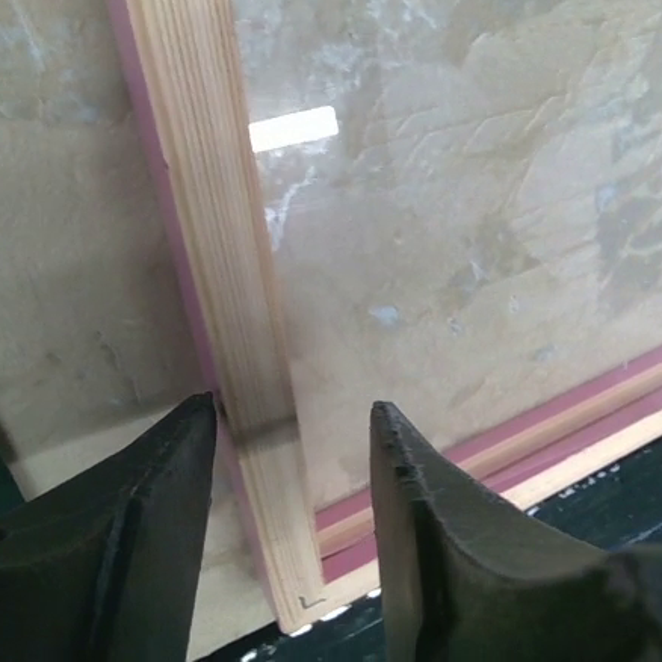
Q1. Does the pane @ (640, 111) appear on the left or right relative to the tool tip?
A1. right

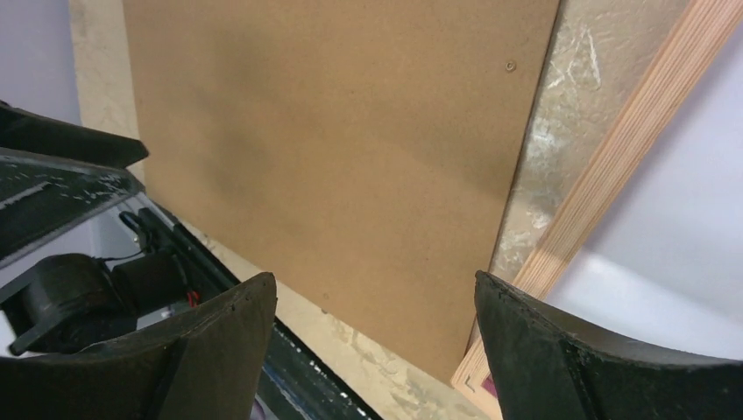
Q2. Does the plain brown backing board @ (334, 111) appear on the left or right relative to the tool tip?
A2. left

